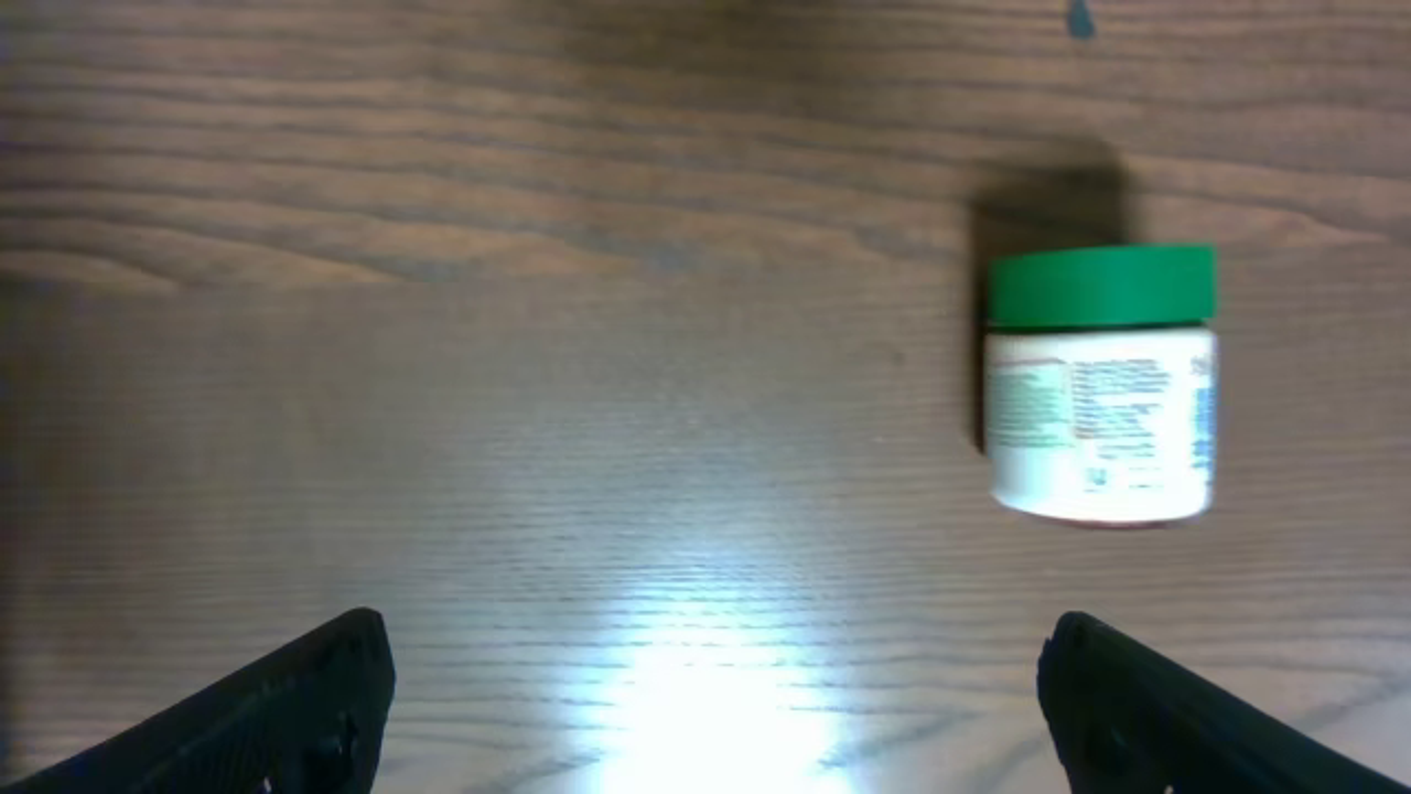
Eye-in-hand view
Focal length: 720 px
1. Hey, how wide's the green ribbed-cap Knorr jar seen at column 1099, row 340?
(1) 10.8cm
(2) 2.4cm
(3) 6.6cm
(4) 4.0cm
(3) 6.6cm
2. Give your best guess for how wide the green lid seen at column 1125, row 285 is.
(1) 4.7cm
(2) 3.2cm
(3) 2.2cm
(3) 2.2cm
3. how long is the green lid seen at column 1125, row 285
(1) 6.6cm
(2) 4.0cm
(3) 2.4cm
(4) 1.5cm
(1) 6.6cm
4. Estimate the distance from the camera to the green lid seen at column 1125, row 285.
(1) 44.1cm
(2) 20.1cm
(2) 20.1cm
